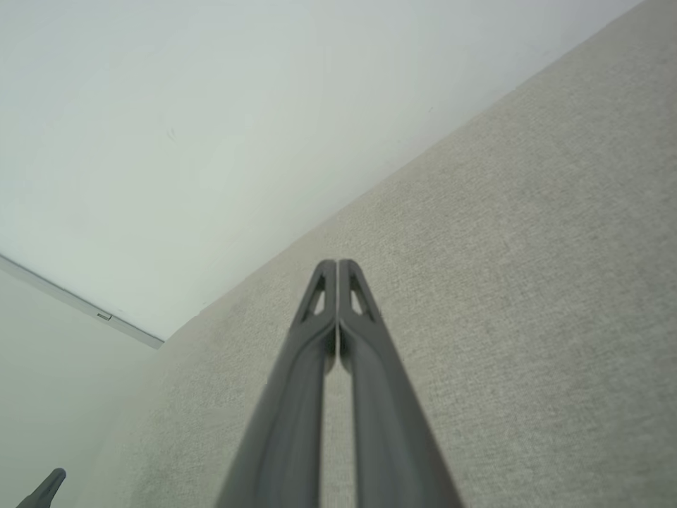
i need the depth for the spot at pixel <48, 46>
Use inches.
About 21.6 in.
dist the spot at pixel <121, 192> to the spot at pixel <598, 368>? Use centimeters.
Just about 84.9 cm.
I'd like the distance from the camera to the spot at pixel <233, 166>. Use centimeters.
The camera is 67.0 cm from the spot at pixel <233, 166>.
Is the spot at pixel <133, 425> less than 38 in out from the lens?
yes
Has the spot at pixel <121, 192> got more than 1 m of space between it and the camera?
no
